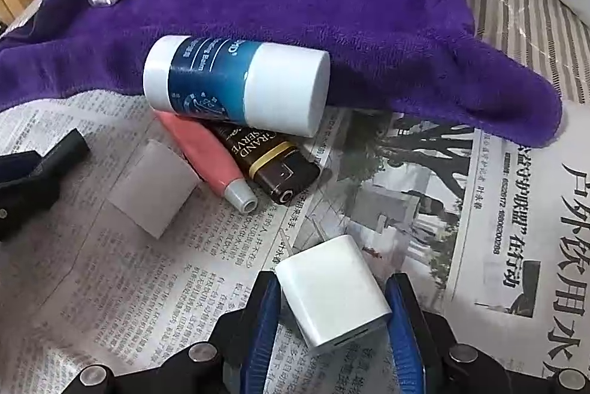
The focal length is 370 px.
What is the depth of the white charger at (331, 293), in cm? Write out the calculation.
True span: about 2.6 cm
Opposite edges: (292, 311), (372, 275)
Span in the image = sqrt((372 - 292)^2 + (311 - 275)^2) = 88 px
Depth = focal length * true span / span in the image = 370 * 2.6 / 88 = 10.9 cm
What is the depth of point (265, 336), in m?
0.09
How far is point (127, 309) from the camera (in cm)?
12.8
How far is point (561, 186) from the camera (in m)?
0.14
